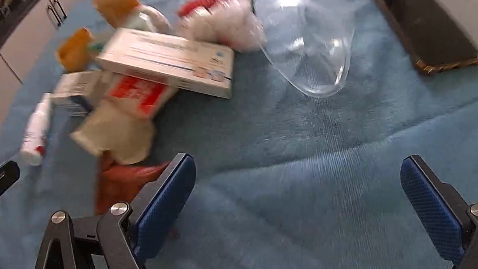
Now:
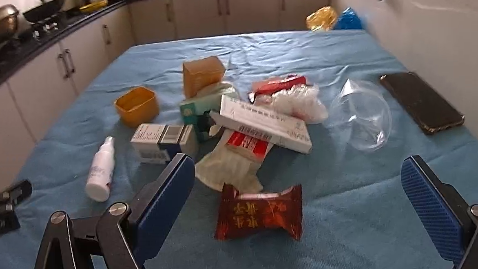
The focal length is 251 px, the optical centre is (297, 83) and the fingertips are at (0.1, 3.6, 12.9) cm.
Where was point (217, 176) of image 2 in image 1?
[99, 139]
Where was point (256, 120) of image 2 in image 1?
[151, 57]
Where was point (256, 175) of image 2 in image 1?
[158, 130]
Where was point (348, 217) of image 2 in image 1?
[250, 215]
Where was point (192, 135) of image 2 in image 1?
[101, 82]
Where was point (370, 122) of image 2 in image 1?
[329, 50]
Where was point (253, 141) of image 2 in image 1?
[150, 86]
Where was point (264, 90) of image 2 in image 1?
[185, 11]
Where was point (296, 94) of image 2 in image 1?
[219, 14]
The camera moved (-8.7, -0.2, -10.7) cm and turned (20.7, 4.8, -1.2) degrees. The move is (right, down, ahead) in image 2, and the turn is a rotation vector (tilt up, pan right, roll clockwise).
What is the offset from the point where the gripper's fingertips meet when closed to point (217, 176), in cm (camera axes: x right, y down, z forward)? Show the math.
In image 1: (99, 139)
Lens distortion: too large to triangulate
Estimated depth ≈ 21.3 cm
Right of the camera ≈ -7.5 cm
Down from the camera ≈ 8.7 cm
Offset = (right, down, depth) − fingertips = (-7.5, 8.7, 21.3) − (0.1, 3.6, 12.9) = (-7.6, 5.1, 8.4) cm
Between the fingers? no
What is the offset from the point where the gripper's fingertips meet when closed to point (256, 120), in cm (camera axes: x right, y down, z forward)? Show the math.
In image 1: (151, 57)
Lens distortion: too large to triangulate
Estimated depth ≈ 26.6 cm
Right of the camera = (x − centre x) × depth / focal length = (256 − 297) × 26.6 / 251 = -4.3 cm
Down from the camera = (y − centre y) × depth / focal length = (120 − 83) × 26.6 / 251 = 3.9 cm
Offset = (right, down, depth) − fingertips = (-4.3, 3.9, 26.6) − (0.1, 3.6, 12.9) = (-4.4, 0.3, 13.7) cm
Between the fingers? no
